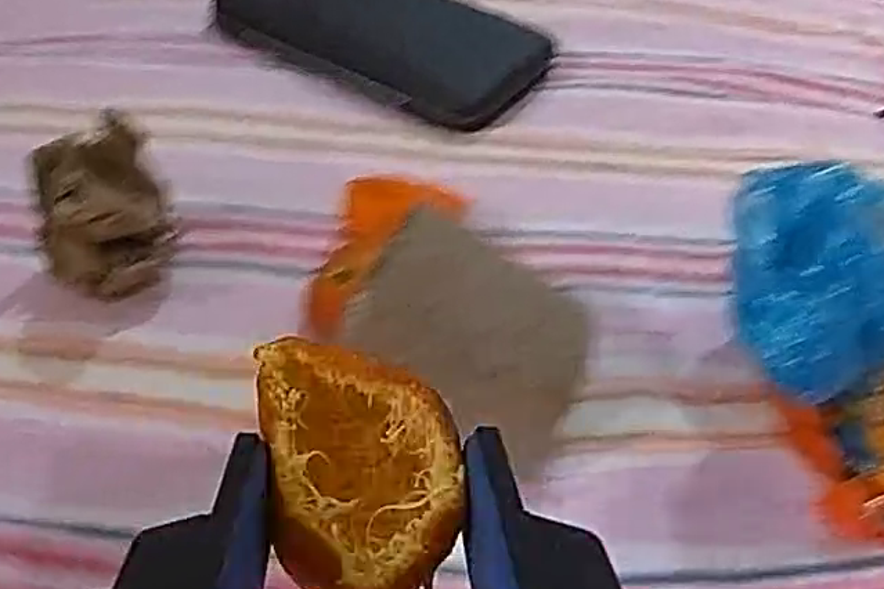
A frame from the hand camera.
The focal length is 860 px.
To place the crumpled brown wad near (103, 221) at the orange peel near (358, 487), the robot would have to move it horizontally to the right in the image.
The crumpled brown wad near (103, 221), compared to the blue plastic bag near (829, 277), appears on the left side in the image.
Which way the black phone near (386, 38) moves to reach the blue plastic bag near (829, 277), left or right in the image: right.
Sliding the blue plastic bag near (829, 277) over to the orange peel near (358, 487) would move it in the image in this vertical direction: down.
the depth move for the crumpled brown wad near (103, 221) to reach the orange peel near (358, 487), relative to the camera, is closer
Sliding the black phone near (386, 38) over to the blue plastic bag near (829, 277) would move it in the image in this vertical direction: down.
